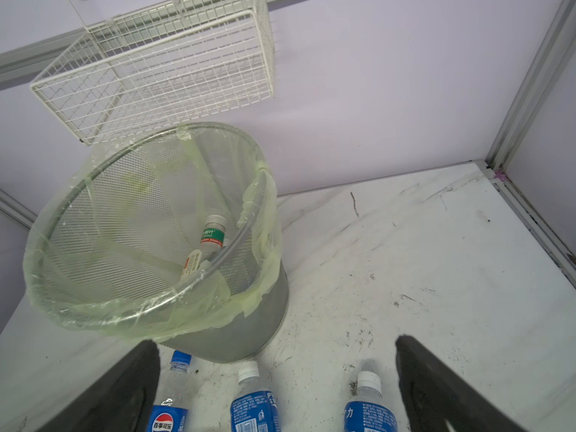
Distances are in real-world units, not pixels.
The segment joining the point at (360, 359) and the point at (465, 293) has a length of 20 cm.
Judging by eye, the point at (527, 121) is 50 cm from the camera.
The point at (548, 190) and the point at (483, 214) sit about 13 cm from each other.
The camera is separated from the point at (548, 190) by 50 cm.
